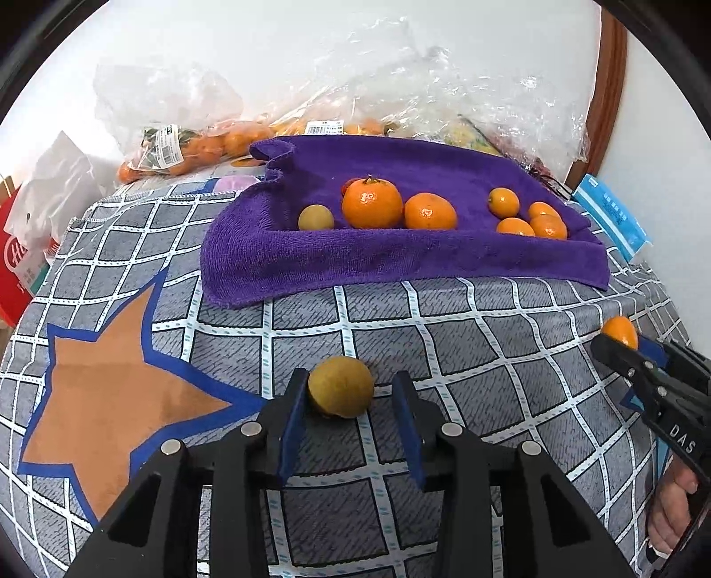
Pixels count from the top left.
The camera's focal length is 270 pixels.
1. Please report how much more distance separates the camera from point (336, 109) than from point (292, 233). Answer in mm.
174
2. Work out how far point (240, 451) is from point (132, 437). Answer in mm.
78
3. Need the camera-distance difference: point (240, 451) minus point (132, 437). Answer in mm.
-22
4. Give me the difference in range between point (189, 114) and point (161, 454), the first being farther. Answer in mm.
136
